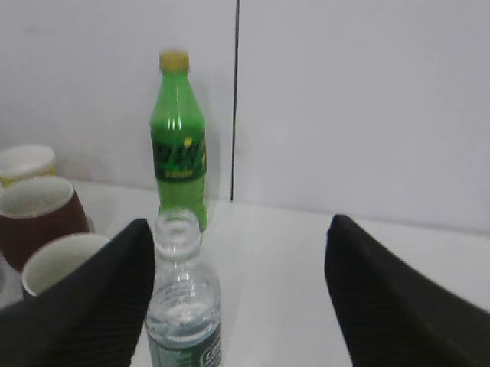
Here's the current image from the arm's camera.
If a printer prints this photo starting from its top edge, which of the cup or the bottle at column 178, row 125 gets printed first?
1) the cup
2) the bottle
2)

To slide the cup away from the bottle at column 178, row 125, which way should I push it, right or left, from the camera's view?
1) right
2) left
2)

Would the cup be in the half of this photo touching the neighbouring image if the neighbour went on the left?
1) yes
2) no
1)

